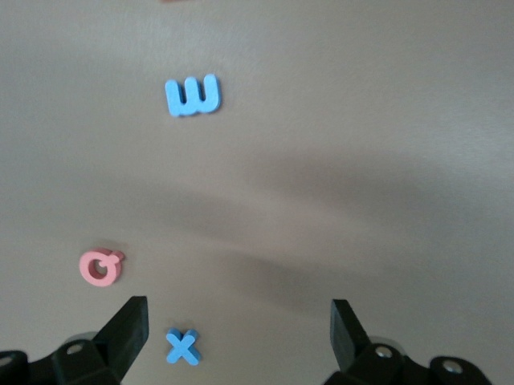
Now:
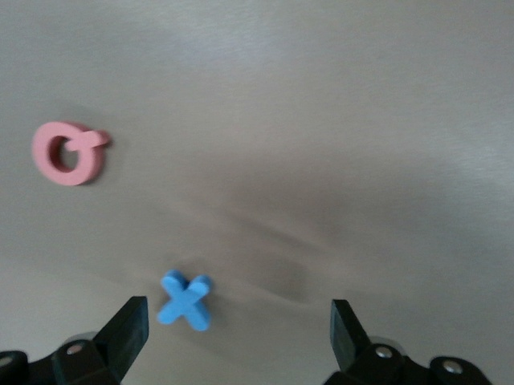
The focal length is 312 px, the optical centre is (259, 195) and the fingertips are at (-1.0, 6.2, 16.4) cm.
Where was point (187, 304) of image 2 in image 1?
[184, 349]
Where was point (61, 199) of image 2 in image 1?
[99, 293]
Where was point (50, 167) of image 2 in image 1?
[90, 277]
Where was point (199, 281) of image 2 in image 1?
[190, 334]
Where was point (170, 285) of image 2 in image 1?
[172, 338]
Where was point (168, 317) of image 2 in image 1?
[172, 358]
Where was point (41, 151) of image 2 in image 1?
[84, 269]
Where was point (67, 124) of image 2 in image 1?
[98, 252]
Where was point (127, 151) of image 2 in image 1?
[135, 260]
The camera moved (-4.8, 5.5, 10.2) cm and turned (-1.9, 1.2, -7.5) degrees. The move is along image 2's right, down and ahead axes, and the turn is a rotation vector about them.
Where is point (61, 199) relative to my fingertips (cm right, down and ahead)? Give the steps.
Same point in image 1: (99, 293)
Lens distortion: small
Without the rotation = (99, 293) rotated by (1.9, -1.2, 7.5) degrees = (81, 261)
Parallax in y = 261 - 199 = 62 px
Pixels from centre = 261 - 195 = 66 px
Depth = (focal length * move down - pixels from centre * move ahead) / parallax = (312 * 5.5 - 66 * 10.2) / 62 = (1716 - 673.2) / 62 = 1042.8 / 62 = 16.8 cm
Right of the camera = (x - centre x) * depth / focal length = (61 - 259) * 16.8 / 312 = -10.7 cm
Down from the camera = (y - centre y) * depth / focal length = (199 - 195) * 16.8 / 312 = 0.2 cm
Offset = (right, down, depth) - fingertips = (-10.7, 0.2, 16.8) - (-1.0, 6.2, 16.4) = (-9.7, -6.0, 0.4) cm
Is that point where the fingertips would close? no
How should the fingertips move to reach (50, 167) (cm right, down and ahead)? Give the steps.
Same point in image 1: (90, 277)
Lens distortion: small
Without the rotation = (90, 277) rotated by (1.9, -1.2, 7.5) degrees = (74, 244)
Parallax in y = 244 - 167 = 77 px
Pixels from centre = 244 - 195 = 49 px
Depth = (focal length * move down - pixels from centre * move ahead) / parallax = (312 * 5.5 - 49 * 10.2) / 77 = (1716 - 499.8) / 77 = 1216.2 / 77 = 15.8 cm
Right of the camera = (x - centre x) * depth / focal length = (50 - 259) * 15.8 / 312 = -10.6 cm
Down from the camera = (y - centre y) * depth / focal length = (167 - 195) * 15.8 / 312 = -1.4 cm
Offset = (right, down, depth) - fingertips = (-10.6, -1.4, 15.8) - (-1.0, 6.2, 16.4) = (-9.6, -7.6, -0.6) cm
Is that point where the fingertips would close? no
